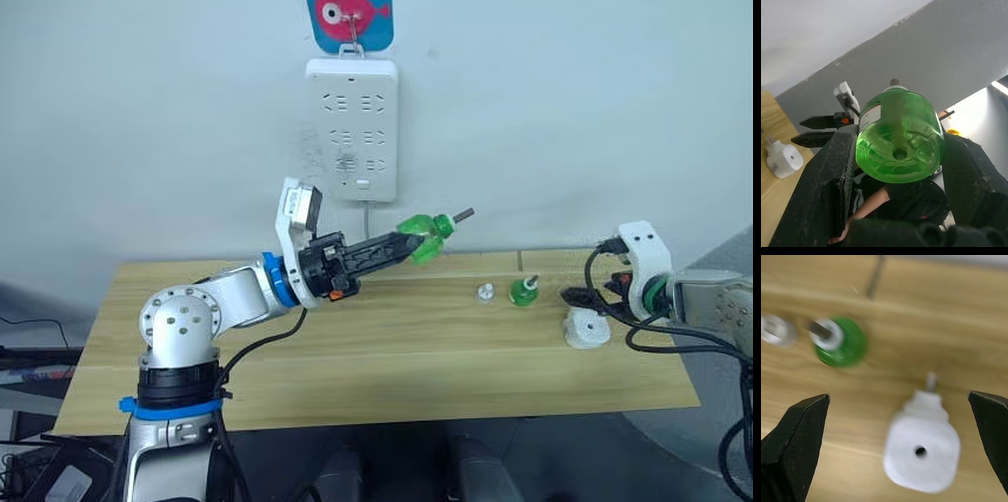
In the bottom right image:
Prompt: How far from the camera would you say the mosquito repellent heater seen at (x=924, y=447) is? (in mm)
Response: 141 mm.

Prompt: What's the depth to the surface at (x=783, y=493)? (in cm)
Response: 5.9 cm.

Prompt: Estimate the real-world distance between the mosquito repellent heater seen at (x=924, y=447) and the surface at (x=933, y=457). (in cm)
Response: 0.8 cm.

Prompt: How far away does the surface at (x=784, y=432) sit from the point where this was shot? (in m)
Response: 0.064 m.

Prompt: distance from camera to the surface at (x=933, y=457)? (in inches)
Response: 5.4 in.

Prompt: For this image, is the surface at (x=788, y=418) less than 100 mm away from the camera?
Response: Yes.

